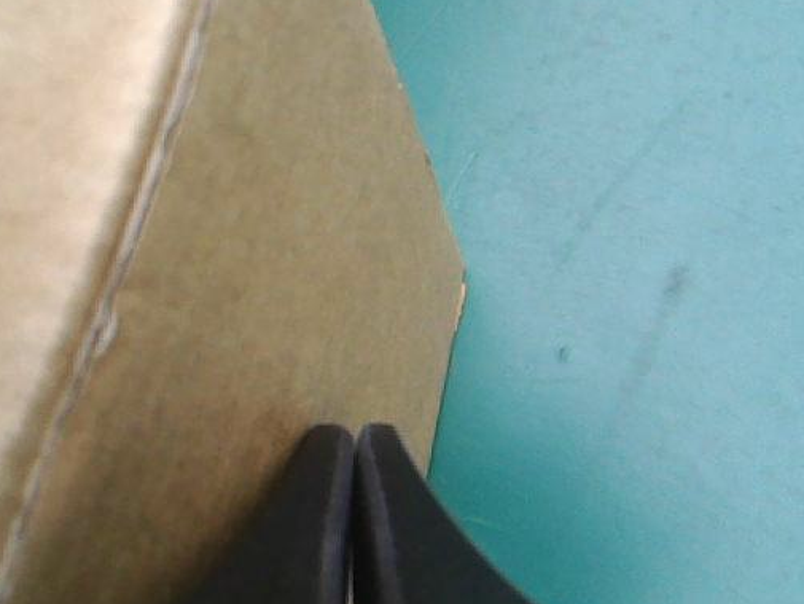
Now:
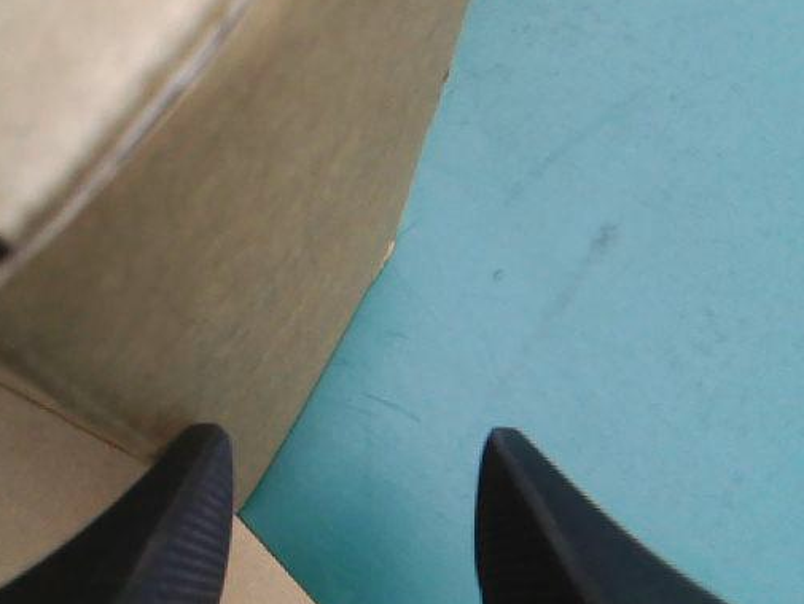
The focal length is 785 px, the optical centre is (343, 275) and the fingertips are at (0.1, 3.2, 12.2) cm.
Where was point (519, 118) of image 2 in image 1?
[555, 168]
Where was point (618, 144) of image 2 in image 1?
[673, 168]
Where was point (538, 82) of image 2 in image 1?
[569, 119]
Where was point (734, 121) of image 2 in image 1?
out of view
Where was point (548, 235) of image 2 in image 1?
[612, 294]
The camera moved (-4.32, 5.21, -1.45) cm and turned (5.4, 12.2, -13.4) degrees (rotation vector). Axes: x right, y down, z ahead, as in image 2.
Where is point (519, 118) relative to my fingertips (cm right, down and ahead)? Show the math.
Match in image 1: (555, 168)
Lens distortion: small
Without the rotation = (555, 168) rotated by (-5.4, -12.2, 13.4) degrees = (393, 275)
Parallax in y = 275 - 118 = 157 px
Pixels from centre = 275 - 275 = 0 px
Depth = (focal length * move down - pixels from centre * move ahead) / parallax = (785 * 5.21 - 0 * (-1.45)) / 157 = (4089.85 - 0) / 157 = 4089.85 / 157 = 26.1 cm
Right of the camera = (x - centre x) * depth / focal length = (519 - 343) * 26.1 / 785 = 5.9 cm
Down from the camera = (y - centre y) * depth / focal length = (118 - 275) * 26.1 / 785 = -5.2 cm
From the fingertips = (right, down, depth) - fingertips = (5.9, -5.2, 26.1) - (0.1, 3.2, 12.2) = (5.8, -8.4, 13.9) cm
Between the fingers? no
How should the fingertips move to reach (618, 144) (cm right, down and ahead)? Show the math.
Match in image 1: (673, 168)
Lens distortion: small
Without the rotation = (673, 168) rotated by (-5.4, -12.2, 13.4) degrees = (496, 302)
Parallax in y = 302 - 144 = 158 px
Pixels from centre = 302 - 275 = 27 px
Depth = (focal length * move down - pixels from centre * move ahead) / parallax = (785 * 5.21 - 27 * (-1.45)) / 158 = (4089.85 - (-39.15)) / 158 = 4129 / 158 = 26.1 cm
Right of the camera = (x - centre x) * depth / focal length = (618 - 343) * 26.1 / 785 = 9.1 cm
Down from the camera = (y - centre y) * depth / focal length = (144 - 275) * 26.1 / 785 = -4.4 cm
From the fingertips = (right, down, depth) - fingertips = (9.1, -4.4, 26.1) - (0.1, 3.2, 12.2) = (9.0, -7.6, 13.9) cm
Between the fingers? no
